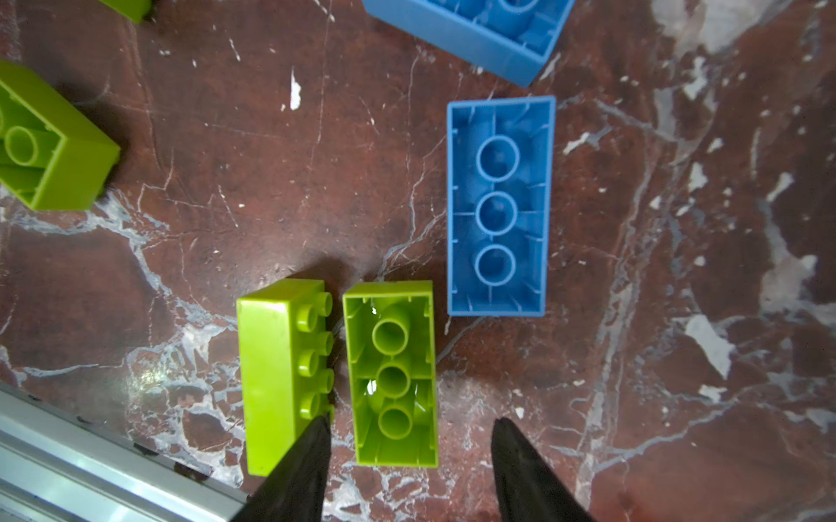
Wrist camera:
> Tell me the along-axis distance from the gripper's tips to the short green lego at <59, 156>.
5.3cm
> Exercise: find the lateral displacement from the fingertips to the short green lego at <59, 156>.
left 12.6cm
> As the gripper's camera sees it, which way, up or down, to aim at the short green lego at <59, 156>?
up
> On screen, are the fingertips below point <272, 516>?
no
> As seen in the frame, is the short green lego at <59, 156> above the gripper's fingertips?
yes
